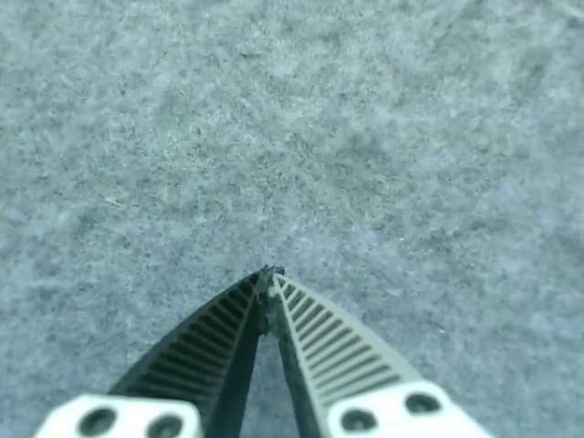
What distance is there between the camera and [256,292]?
0.395 ft

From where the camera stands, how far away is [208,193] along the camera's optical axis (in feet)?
0.461

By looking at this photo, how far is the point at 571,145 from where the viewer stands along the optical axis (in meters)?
0.138

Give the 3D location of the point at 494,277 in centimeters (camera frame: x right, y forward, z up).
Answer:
(6.6, 13.4, -1.9)

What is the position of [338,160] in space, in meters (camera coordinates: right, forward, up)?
(0.016, 0.140, 0.020)

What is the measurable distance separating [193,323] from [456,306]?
0.084 metres

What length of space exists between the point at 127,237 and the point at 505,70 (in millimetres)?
141

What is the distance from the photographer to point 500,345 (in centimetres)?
13.2

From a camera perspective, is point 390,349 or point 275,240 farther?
point 275,240

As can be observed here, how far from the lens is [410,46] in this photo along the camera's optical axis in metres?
0.143

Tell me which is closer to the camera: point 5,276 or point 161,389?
point 161,389

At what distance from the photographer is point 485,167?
138 millimetres

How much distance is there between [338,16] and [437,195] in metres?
0.072

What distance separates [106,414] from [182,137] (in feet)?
0.311

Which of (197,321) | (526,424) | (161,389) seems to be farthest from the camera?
(526,424)

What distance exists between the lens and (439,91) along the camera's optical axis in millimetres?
141

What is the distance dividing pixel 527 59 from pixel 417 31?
3.9 centimetres

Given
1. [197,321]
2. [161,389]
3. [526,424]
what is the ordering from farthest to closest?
[526,424] > [197,321] > [161,389]

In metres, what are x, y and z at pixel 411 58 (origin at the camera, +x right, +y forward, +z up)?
(0.041, 0.143, 0.055)

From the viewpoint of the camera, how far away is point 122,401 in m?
0.074

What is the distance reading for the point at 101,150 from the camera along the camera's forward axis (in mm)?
144
